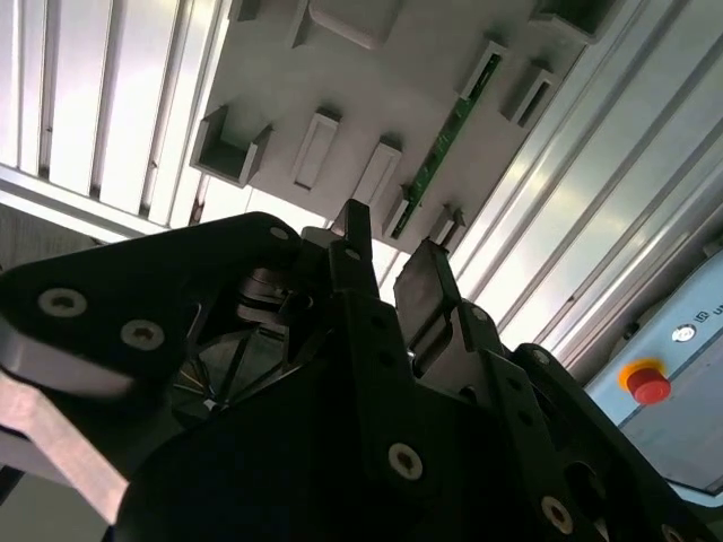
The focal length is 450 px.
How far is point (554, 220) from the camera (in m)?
0.345
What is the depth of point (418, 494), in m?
0.061
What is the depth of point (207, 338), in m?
0.099
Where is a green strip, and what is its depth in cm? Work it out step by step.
Position in the image: (463, 107)
Opposite edges: (392, 232), (493, 54)
Span in the image = sqrt((493 - 392)**2 + (232 - 54)**2) = 205 px
Actual span ~ 13.2 cm
Depth = focal length * actual span / span in the image = 450 * 13.2 / 205 = 29.0 cm
